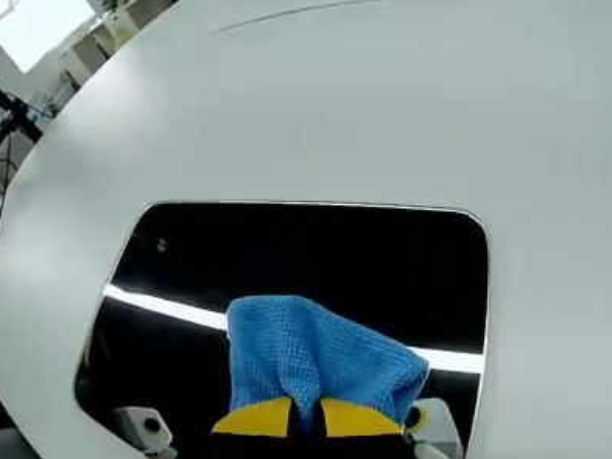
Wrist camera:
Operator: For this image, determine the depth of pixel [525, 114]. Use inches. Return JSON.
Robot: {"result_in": 7.3}
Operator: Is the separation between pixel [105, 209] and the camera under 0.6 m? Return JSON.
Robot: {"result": true}
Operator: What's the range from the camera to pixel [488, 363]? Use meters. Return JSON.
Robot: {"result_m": 0.115}
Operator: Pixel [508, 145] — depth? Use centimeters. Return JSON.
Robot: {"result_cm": 17.5}
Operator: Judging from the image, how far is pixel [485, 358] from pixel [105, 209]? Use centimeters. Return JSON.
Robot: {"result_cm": 30.4}
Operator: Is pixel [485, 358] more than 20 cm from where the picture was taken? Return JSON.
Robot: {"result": false}
